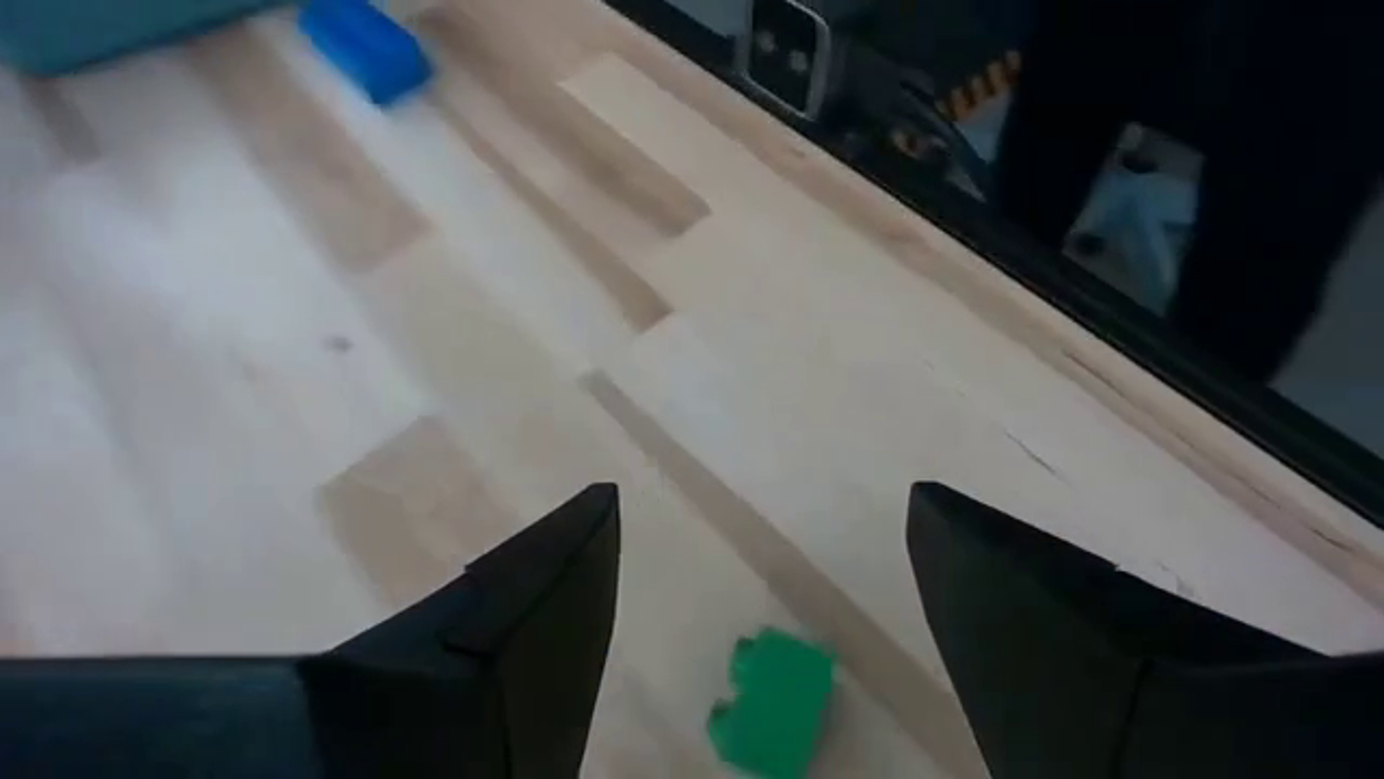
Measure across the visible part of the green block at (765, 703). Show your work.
Real span ~ 2.4 cm
Endpoints: (729, 690), (825, 724)
Span in the image = sqrt((825 - 729)**2 + (724 - 690)**2) = 102 px
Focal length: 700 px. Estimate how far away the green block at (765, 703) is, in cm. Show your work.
Depth = focal length * real span / span in the image = 700 * 2.4 / 102 = 16.5 cm
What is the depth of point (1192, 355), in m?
0.234
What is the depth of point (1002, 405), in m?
0.232
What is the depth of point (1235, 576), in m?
0.200
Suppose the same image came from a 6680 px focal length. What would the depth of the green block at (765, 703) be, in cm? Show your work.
Depth = focal length * real span / span in the image = 6680 * 2.4 / 102 = 157.2 cm
